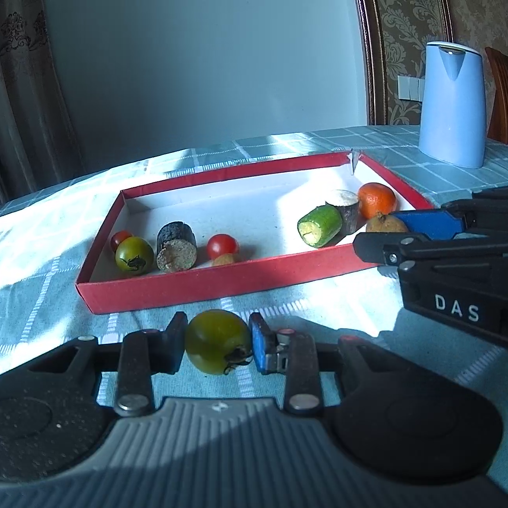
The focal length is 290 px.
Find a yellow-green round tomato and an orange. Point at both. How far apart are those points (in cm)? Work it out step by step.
Yellow-green round tomato: at (217, 339), depth ≈ 12.6 cm
Orange: at (376, 198), depth ≈ 25.5 cm
Offset across the image ≈ 17.9 cm
Depth offset = 25.5 − 12.6 = 12.9 cm
Total distance = √(offset across the image² + depth offset²) = √(17.9² + 12.9²) = 22.1 cm
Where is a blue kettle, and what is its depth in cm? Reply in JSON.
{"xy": [452, 136], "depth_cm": 36.8}
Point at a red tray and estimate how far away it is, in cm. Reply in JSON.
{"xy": [232, 200], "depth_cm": 34.6}
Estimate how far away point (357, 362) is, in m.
0.070
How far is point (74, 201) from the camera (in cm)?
44.7
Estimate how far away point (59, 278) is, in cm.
26.9
